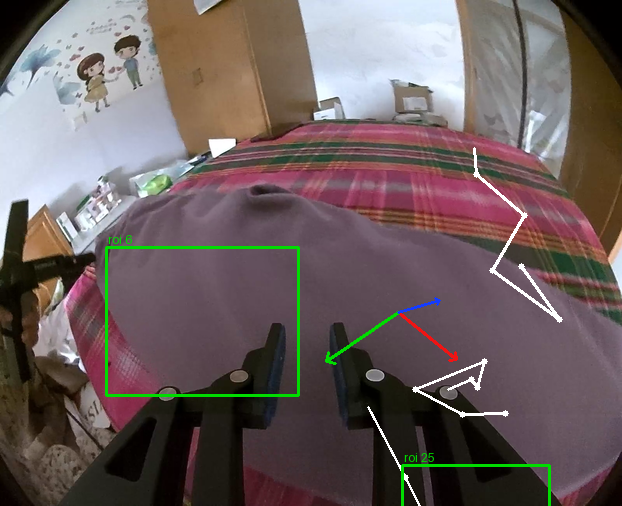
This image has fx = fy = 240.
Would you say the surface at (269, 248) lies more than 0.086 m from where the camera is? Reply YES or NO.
YES
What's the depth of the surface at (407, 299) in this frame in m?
roughly 0.139 m
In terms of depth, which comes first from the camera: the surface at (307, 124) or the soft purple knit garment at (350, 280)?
the soft purple knit garment at (350, 280)
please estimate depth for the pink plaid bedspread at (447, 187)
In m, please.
roughly 0.261 m
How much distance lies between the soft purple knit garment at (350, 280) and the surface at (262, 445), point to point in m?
roughly 0.114 m
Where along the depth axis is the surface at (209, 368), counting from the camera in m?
roughly 0.130 m
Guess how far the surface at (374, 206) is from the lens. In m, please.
roughly 0.249 m
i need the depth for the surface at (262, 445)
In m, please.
roughly 0.098 m
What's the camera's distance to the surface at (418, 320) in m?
roughly 0.128 m
